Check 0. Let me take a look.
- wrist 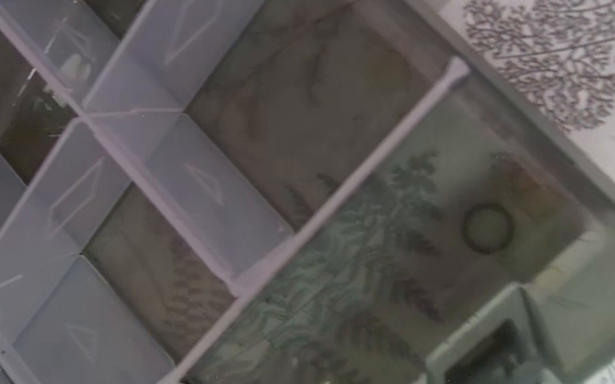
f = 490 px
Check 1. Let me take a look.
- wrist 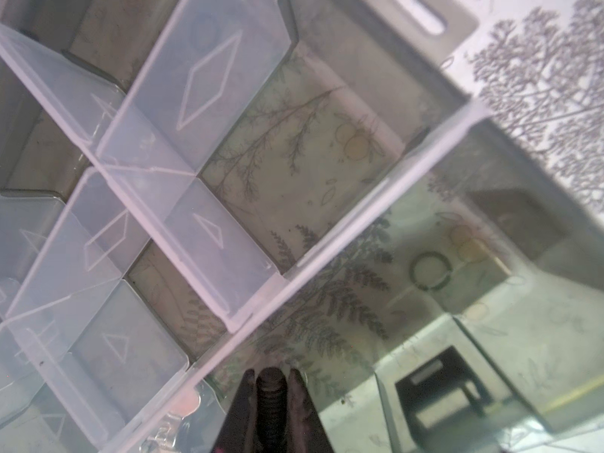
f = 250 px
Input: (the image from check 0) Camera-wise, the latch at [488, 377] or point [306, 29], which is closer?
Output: The latch at [488, 377].
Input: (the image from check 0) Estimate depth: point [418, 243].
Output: 0.163 m.
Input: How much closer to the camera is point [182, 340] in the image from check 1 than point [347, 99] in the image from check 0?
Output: 0.026 m.
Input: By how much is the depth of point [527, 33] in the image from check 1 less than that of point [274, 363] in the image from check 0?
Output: 0.089 m.
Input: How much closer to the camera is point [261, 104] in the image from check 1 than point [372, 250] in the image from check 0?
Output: 0.054 m.
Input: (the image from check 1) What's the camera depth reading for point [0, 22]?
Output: 0.078 m.
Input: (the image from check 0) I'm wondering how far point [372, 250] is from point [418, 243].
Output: 0.015 m.
